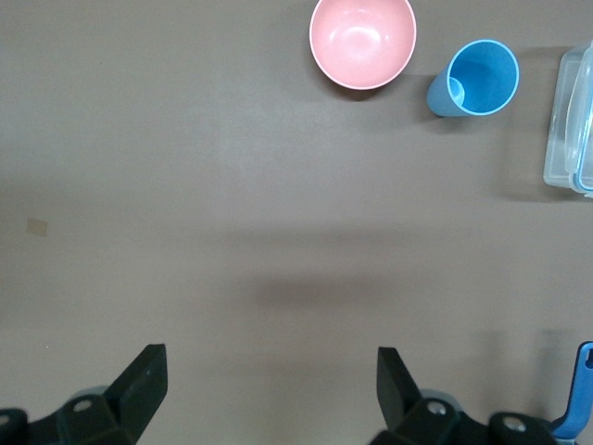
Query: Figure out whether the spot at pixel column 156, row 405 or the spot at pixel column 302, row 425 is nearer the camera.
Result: the spot at pixel column 156, row 405
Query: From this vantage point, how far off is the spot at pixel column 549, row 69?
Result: 0.510 m
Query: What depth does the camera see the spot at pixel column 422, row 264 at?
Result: 0.549 m
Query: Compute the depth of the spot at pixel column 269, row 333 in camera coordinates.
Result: 0.564 m
